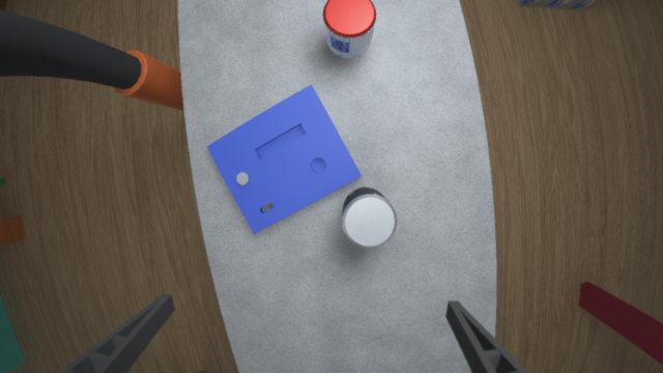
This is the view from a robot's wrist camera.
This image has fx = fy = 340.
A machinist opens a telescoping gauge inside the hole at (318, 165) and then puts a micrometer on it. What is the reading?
2.5 centimetres.
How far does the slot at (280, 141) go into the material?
1.0 centimetres.
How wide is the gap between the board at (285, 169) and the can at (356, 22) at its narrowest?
6.6 centimetres.
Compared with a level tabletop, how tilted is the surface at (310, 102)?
0°.
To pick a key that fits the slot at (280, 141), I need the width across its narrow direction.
1.9 centimetres.
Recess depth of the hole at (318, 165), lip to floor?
1.0 centimetres.
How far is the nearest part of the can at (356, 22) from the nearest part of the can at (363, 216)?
21.3 centimetres.
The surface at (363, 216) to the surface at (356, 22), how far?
26.2 centimetres.
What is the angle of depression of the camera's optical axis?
84°.
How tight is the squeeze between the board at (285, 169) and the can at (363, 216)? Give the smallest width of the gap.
1.4 centimetres.
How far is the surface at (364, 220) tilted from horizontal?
0°.
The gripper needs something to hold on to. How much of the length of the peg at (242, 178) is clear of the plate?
0.7 centimetres.
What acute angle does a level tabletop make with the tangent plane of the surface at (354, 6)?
0°.
